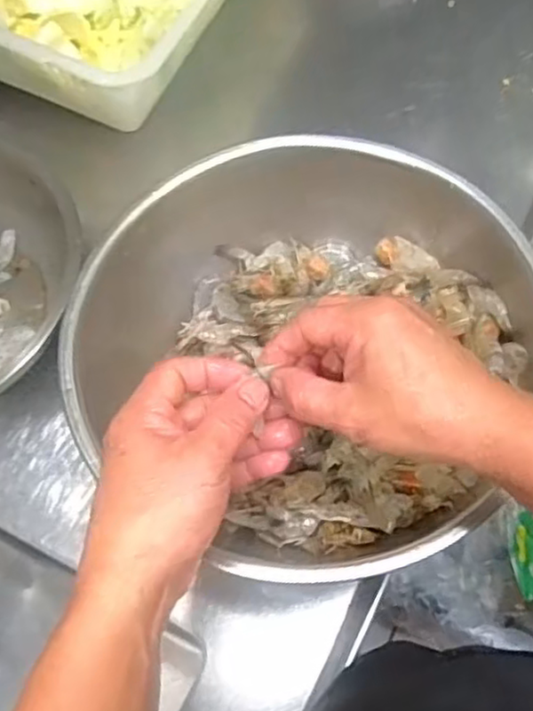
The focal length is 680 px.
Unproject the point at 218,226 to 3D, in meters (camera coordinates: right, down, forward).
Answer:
(-0.039, -0.105, 0.564)

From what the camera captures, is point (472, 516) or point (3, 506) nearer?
point (472, 516)

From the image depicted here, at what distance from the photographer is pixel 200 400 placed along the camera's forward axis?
1.277ft

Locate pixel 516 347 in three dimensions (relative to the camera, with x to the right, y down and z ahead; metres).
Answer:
(0.176, -0.006, 0.468)

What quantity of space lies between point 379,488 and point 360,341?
16.4 centimetres

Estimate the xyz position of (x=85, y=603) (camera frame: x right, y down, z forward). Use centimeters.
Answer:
(-8.1, 11.3, 31.5)

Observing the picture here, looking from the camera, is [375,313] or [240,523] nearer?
[375,313]

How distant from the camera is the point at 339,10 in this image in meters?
0.76

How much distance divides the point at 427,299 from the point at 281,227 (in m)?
0.14

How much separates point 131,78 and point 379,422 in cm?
42.3

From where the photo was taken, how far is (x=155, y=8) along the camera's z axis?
0.62 m

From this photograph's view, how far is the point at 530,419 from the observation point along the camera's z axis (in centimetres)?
31.3

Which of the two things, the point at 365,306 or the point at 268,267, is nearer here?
the point at 365,306

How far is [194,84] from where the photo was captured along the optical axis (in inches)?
27.96

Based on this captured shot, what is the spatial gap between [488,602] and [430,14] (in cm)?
84.7

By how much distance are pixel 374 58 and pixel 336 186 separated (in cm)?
24.5

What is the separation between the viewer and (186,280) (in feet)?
1.87

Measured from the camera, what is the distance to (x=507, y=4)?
0.74 meters

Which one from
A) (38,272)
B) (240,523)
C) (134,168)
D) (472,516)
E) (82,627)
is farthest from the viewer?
(134,168)

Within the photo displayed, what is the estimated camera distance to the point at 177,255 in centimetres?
55.4

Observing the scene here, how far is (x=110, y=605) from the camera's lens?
313 mm

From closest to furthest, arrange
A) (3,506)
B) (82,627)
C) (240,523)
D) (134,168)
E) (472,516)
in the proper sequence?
1. (82,627)
2. (472,516)
3. (240,523)
4. (3,506)
5. (134,168)

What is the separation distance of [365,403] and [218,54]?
0.53 meters
